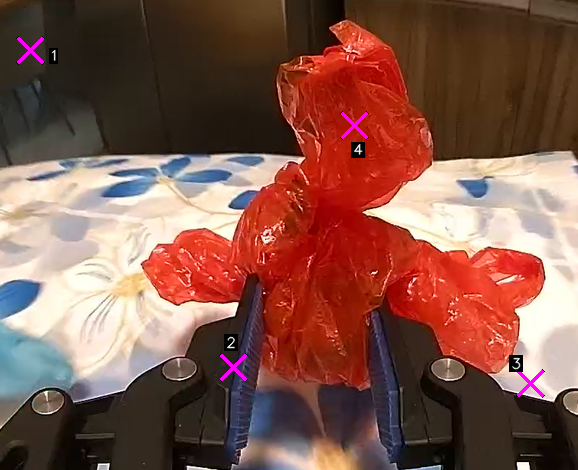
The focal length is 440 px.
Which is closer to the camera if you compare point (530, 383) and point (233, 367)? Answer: point (233, 367)
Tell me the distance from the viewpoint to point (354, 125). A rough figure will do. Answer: approximately 11 centimeters
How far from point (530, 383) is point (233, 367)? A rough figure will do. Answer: approximately 15 centimeters
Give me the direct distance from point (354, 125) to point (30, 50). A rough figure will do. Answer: approximately 121 centimeters
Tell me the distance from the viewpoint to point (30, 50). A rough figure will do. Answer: approximately 96 centimeters
